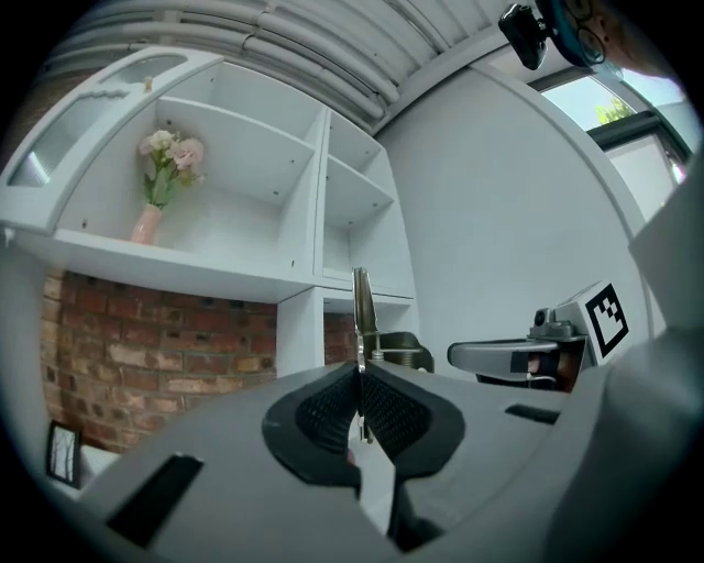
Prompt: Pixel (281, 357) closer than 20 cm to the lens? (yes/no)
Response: No

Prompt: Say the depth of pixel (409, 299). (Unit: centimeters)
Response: 41.4 cm

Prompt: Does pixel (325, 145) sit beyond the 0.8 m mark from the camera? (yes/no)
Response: No

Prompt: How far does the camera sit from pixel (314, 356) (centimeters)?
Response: 22.9 cm

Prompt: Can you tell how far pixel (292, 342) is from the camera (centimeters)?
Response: 30.1 cm

